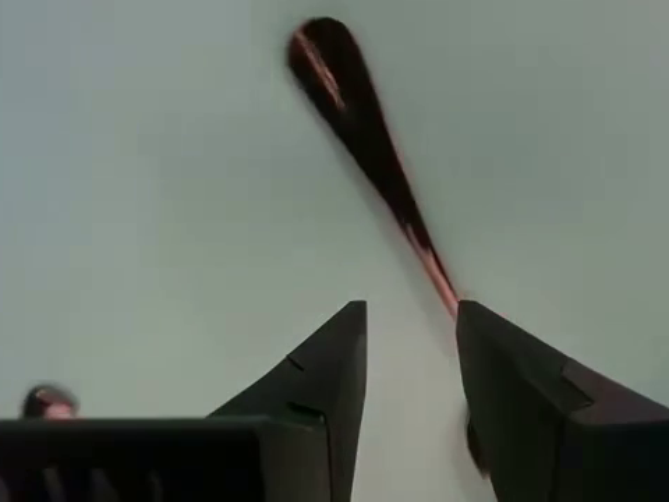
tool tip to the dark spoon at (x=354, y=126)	2 inches
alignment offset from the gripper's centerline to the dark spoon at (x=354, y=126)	1 inch to the left, 2 inches up
